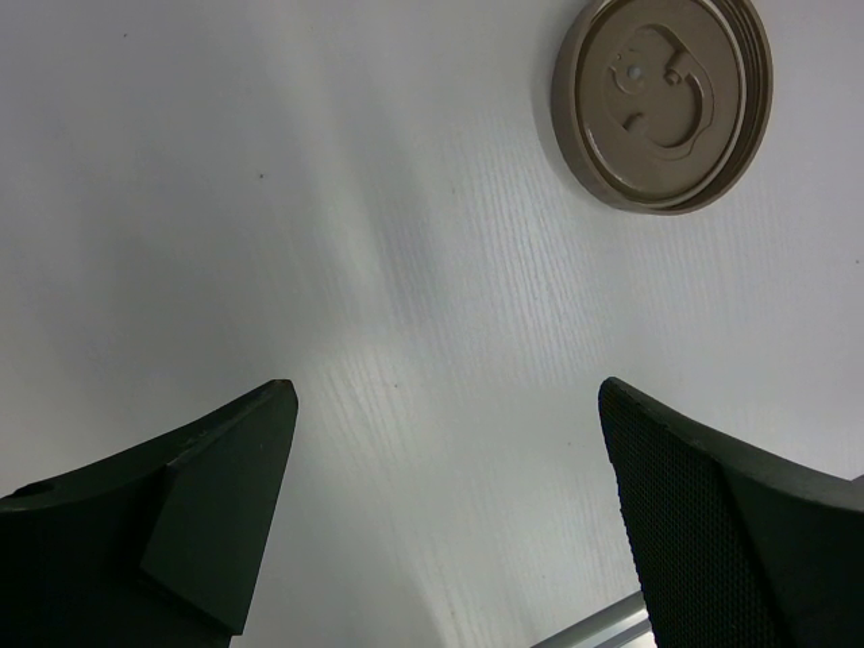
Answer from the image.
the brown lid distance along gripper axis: 18 centimetres
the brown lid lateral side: Right
